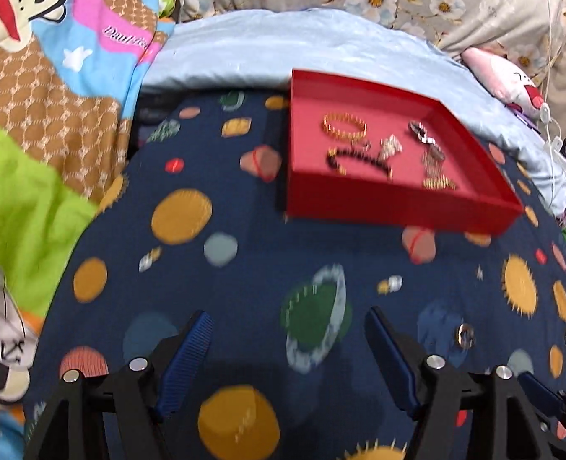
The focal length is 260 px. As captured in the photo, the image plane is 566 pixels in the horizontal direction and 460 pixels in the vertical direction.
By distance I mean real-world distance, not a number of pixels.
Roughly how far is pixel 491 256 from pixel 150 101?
53.8 centimetres

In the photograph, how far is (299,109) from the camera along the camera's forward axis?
324mm

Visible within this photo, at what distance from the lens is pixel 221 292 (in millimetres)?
164

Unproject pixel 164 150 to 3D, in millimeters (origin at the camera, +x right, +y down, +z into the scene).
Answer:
(-133, -91, 259)

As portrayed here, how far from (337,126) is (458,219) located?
18.5 centimetres

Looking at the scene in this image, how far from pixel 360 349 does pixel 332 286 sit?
48 mm

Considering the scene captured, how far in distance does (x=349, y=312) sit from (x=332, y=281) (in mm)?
25

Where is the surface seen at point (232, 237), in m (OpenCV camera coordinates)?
(-0.038, 0.006, 0.192)

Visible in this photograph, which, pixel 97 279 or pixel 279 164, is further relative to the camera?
pixel 279 164

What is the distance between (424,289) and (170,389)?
0.602ft

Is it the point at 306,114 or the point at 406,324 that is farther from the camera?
the point at 306,114

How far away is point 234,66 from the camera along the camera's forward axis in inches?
13.26

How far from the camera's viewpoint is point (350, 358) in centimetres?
14.2

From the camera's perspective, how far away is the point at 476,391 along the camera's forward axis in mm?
53

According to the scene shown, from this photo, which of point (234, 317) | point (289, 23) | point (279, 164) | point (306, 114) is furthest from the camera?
point (289, 23)

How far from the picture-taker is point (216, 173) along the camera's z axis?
23.6 centimetres

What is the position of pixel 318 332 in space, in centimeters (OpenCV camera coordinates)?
(2.2, 6.4, 15.2)

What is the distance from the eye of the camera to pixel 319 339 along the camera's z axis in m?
0.149

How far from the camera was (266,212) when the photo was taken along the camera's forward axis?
209mm

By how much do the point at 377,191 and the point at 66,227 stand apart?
31.3 cm

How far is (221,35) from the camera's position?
49.7 cm

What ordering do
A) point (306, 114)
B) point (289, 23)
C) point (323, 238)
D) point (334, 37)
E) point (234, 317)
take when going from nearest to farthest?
point (234, 317)
point (323, 238)
point (306, 114)
point (334, 37)
point (289, 23)

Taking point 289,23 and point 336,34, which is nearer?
point 336,34
